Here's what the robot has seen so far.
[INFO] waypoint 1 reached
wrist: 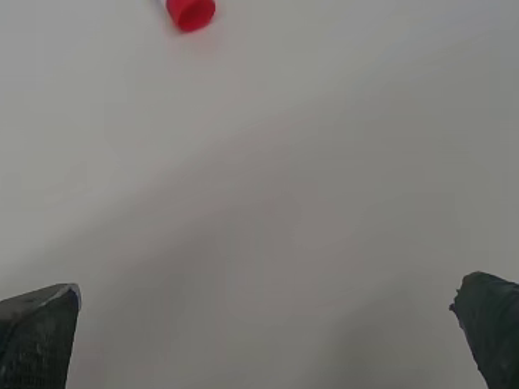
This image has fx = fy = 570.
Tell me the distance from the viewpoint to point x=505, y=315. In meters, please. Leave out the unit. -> 0.086
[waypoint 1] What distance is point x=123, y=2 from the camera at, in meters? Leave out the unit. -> 0.179
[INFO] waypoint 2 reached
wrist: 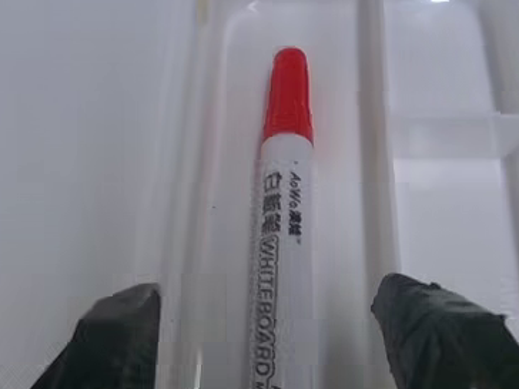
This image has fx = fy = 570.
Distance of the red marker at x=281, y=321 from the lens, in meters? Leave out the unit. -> 0.120
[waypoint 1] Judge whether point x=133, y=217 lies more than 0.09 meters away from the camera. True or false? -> True
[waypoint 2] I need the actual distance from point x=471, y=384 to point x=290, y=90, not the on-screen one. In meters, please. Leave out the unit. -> 0.101
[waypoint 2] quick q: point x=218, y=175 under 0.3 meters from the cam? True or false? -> True
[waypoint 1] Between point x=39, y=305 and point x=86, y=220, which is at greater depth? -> point x=86, y=220
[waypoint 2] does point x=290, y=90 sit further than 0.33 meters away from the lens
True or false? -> False
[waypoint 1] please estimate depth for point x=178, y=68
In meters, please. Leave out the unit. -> 0.170
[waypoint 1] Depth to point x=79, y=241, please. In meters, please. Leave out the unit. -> 0.142
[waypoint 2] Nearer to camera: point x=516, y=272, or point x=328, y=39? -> point x=516, y=272
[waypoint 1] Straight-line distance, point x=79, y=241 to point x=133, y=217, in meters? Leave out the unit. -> 0.015
